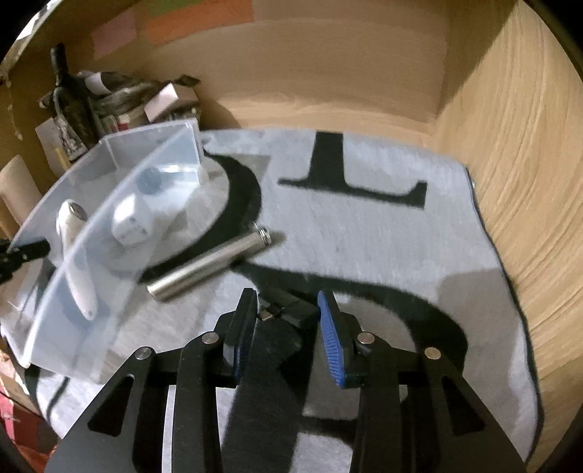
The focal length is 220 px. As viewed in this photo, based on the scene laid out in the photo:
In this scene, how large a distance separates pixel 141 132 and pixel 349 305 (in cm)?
28.1

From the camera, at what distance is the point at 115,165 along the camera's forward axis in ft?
0.796

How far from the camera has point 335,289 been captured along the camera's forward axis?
0.501 ft

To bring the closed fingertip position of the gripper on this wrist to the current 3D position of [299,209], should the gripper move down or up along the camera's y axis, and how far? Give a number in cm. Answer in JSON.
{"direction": "up", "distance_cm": 6.6}

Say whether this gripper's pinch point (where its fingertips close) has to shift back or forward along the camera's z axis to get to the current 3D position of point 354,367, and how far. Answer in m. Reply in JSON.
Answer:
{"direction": "back", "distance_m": 0.063}

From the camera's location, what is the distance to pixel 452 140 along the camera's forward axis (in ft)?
0.799

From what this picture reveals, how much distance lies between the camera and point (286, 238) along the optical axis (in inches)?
7.29

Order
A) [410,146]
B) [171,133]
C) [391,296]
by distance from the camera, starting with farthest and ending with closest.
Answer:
[410,146], [171,133], [391,296]

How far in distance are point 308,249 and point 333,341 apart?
10.1 centimetres

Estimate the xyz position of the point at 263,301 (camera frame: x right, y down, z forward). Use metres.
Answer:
(-0.014, 0.039, 0.141)

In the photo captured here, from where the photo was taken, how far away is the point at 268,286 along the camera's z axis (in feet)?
0.513

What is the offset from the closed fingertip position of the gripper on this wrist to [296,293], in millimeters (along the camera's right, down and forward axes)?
(6, -1, 23)

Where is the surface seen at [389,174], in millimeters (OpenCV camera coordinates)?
(125, -81, 243)

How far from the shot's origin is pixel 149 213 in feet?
0.596

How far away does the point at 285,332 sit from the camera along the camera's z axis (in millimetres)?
134

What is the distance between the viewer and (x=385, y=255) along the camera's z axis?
170 millimetres

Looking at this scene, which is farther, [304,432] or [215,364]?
[304,432]

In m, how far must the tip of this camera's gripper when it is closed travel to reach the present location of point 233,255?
0.060

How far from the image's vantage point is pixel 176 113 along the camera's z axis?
299mm

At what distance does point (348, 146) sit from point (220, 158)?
0.568ft

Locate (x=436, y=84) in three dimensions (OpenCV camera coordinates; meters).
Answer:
(0.248, -0.260, 0.238)

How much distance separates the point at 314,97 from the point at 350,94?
2.36 inches

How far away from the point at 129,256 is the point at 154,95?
0.281 meters

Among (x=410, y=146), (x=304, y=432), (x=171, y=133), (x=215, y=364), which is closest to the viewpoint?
(x=215, y=364)

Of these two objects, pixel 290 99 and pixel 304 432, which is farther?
pixel 290 99

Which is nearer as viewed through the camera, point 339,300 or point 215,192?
point 339,300

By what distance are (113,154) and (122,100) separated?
4.12 inches
